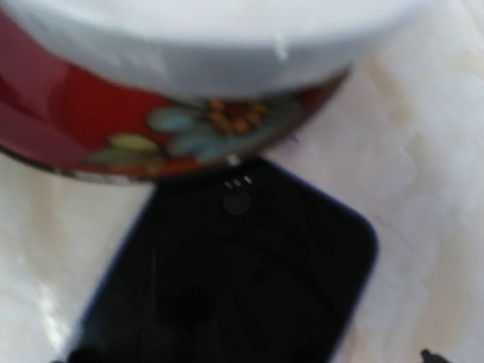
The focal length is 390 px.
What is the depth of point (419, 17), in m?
0.145
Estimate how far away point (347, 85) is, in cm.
13.4
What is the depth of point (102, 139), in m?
0.107
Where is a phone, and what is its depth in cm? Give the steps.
Location: (243, 266)
Opposite edges: (115, 260), (374, 260)
Span in pixels = 374 − 115 = 259 px
Real span ≈ 8.0 cm
Depth = focal length × real span / span in pixels = 390 × 8.0 / 259 = 12.0 cm
